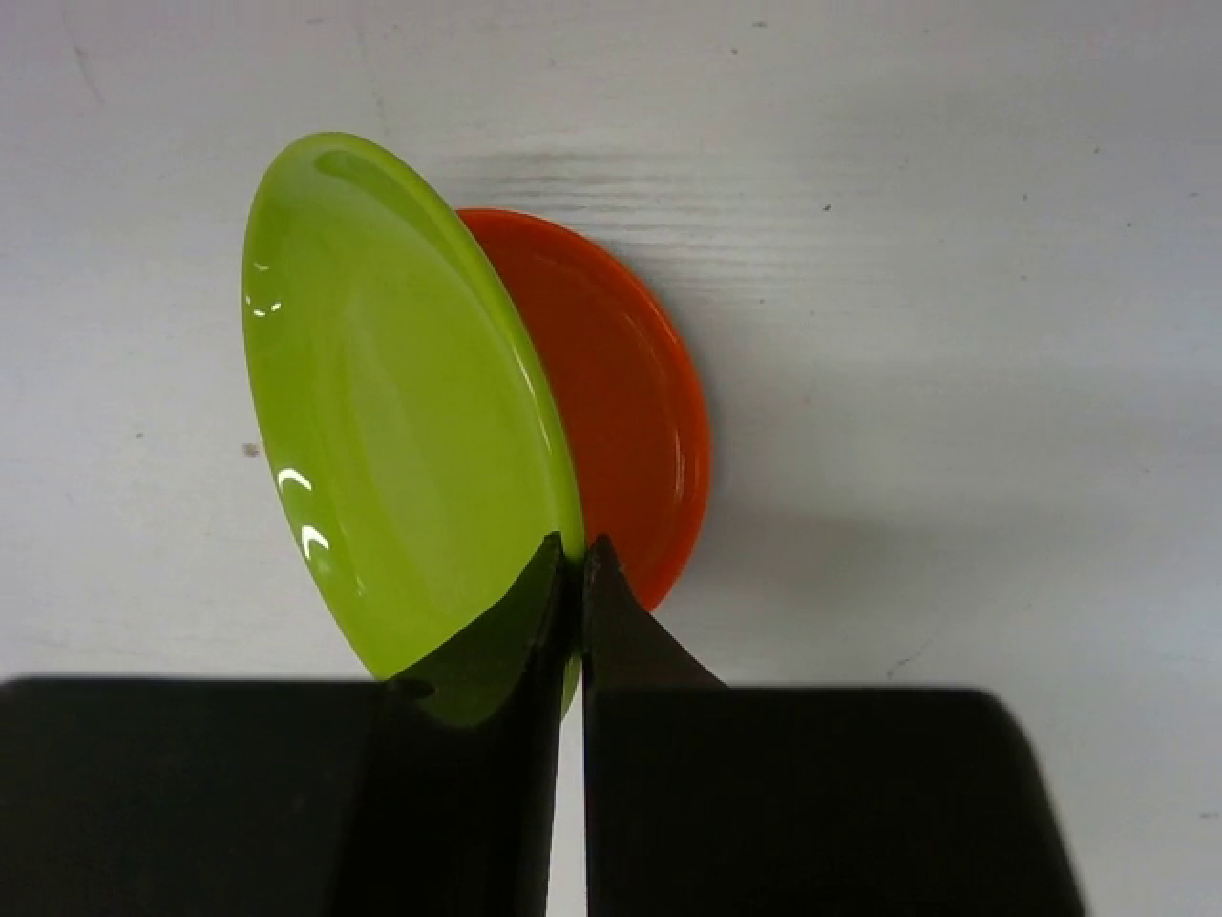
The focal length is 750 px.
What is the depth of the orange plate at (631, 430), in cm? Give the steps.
Actual size ≈ 11.1 cm
Edges: (550, 222), (685, 563)
Apparent size = √((685 − 550)² + (563 − 222)²) = 367 px
Depth = focal length × actual size / apparent size = 750 × 11.1 / 367 = 22.7 cm
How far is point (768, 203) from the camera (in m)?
0.226
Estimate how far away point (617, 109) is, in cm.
23.2
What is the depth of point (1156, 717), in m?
0.224
